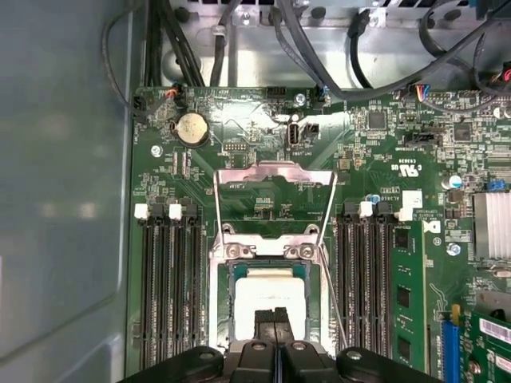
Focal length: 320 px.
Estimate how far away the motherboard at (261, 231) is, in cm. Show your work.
True span ≈ 23.5 cm
Edges: (130, 229), (505, 237)
Span in pixels = sqrt((505 - 130)^2 + (237 - 229)^2) = 375 px
Depth = focal length * true span / span in pixels = 320 * 23.5 / 375 = 20.1 cm
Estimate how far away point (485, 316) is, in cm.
17.2
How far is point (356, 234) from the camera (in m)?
0.202
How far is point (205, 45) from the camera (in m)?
0.232
